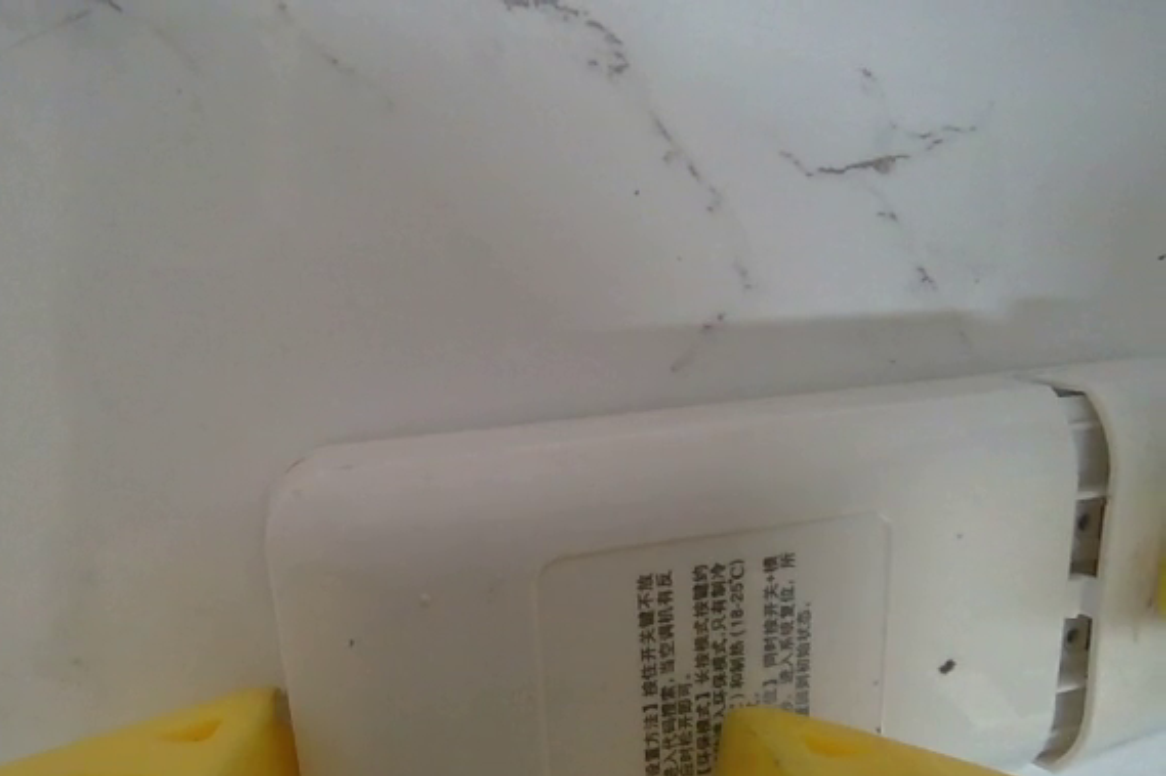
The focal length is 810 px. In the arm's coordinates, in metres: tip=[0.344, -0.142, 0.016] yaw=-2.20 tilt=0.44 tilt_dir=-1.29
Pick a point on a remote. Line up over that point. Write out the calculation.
Remote: at (675, 594)
Where the gripper would land: (515, 737)
Gap right in the picture: about 0.014 m
Gap up in the picture: about 0.020 m
Picture right, in the arm's axes = (cos(yaw), sin(yaw)) = (cos(-2.20), sin(-2.20)) = (-0.589, -0.808)
Picture up, in the arm's axes = (-sin(yaw), cos(yaw)) = (0.808, -0.589)
Move = gap right * picture right + gap up * picture up = 0.014 * (-0.589, -0.808) + 0.020 * (0.808, -0.589) = (0.008, -0.023) m
New position = tip + move = (0.344, -0.142) + (0.008, -0.023) = (0.352, -0.165) m
Length of the move = sqrt(0.008^2 + (-0.023)^2) = 0.024 m
Lined up before moving (within 0.02 m)? 0.024 >= 0.02, so no
